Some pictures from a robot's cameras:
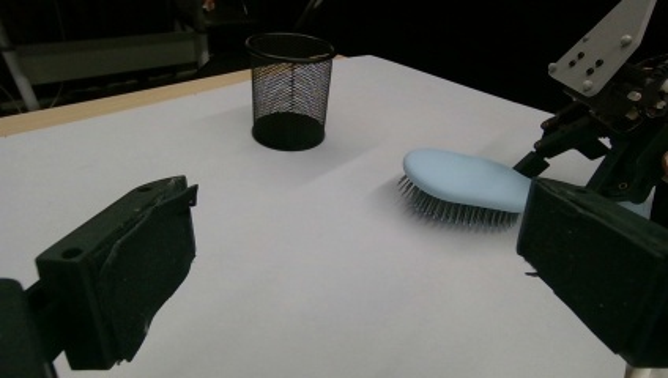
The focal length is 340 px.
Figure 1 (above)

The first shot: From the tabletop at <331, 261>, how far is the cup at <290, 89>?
16.8 cm.

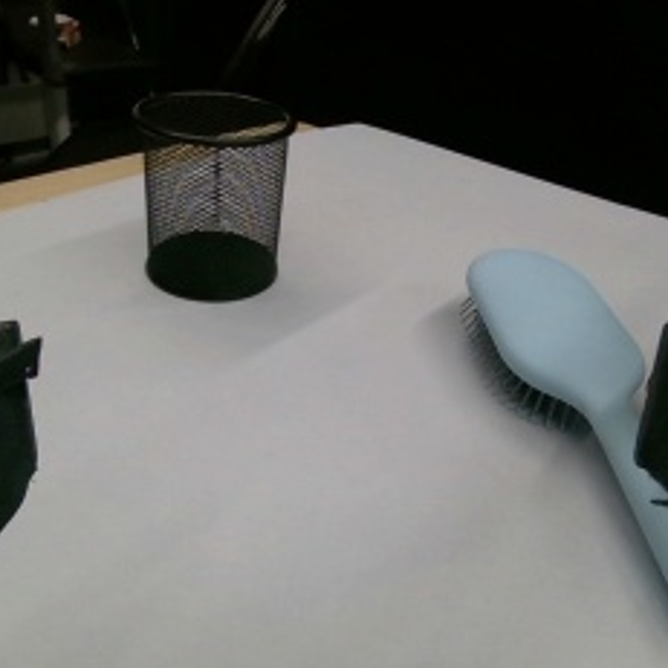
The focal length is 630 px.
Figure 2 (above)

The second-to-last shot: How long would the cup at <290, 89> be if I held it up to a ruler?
12.6 cm.

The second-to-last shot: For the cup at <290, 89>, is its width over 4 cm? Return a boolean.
True

